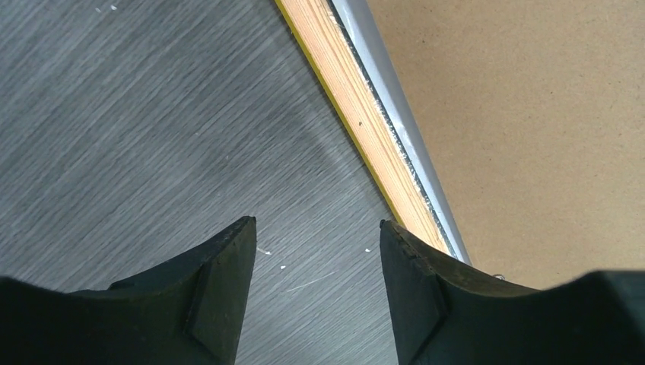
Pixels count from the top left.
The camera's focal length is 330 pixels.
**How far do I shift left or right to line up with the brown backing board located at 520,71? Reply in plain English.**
115 mm to the right to line up with the brown backing board located at 520,71.

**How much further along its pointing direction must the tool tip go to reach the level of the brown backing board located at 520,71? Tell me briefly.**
Approx. 85 mm.

